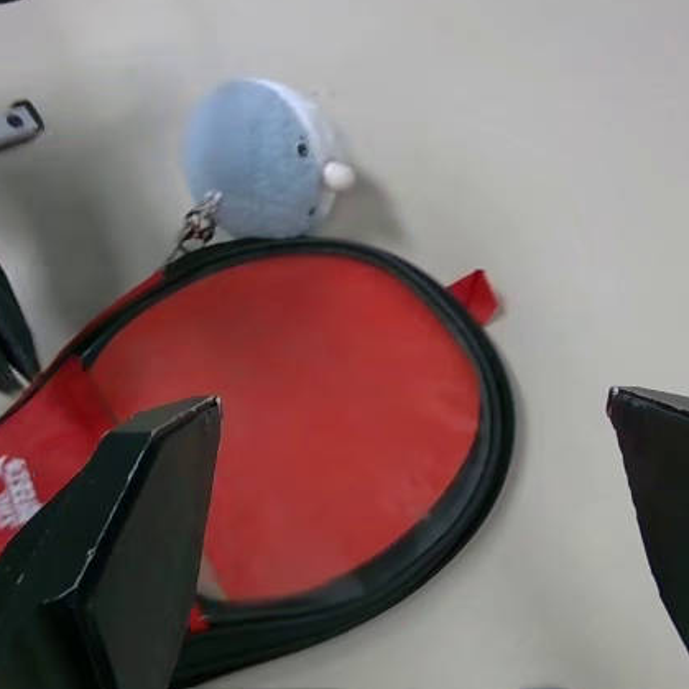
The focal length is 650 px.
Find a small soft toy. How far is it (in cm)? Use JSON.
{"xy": [262, 148], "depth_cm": 28.9}
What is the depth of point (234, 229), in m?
0.308
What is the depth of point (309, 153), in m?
0.288
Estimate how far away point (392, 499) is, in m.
0.247
